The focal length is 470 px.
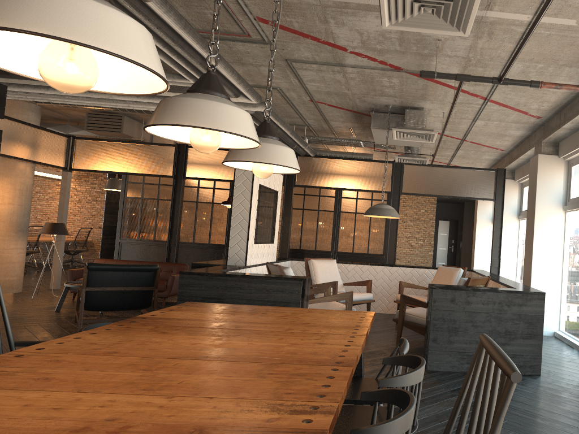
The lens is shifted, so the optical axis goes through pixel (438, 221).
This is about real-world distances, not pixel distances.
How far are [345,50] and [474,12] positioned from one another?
2.10m

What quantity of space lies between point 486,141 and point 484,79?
408 cm

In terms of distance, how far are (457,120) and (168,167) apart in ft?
17.8

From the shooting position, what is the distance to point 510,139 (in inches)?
317

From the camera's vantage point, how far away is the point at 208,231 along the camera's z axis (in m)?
9.57

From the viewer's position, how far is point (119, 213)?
30.9ft

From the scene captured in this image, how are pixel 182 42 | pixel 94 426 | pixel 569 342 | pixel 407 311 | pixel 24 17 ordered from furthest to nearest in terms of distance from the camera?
1. pixel 569 342
2. pixel 407 311
3. pixel 182 42
4. pixel 94 426
5. pixel 24 17

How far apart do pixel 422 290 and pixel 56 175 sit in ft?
36.1

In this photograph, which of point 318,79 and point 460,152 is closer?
point 318,79

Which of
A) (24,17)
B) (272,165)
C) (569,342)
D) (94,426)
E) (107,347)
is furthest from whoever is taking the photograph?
(569,342)

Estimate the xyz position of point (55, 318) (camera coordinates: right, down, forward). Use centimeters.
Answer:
(-478, 121, 588)

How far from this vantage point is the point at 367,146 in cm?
837

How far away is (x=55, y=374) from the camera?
1386mm

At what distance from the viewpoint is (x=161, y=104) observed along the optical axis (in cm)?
150

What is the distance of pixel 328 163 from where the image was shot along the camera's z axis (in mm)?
8765

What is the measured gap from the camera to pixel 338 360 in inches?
68.6

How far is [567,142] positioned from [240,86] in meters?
4.32

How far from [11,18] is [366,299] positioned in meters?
6.23

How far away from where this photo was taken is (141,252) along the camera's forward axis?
9.45 meters

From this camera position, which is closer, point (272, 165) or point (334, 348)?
point (334, 348)

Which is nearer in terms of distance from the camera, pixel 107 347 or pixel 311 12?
pixel 107 347

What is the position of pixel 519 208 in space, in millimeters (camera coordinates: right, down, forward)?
(1697, -282, 9835)

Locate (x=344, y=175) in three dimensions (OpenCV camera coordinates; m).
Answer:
(-1.76, -0.86, 8.78)
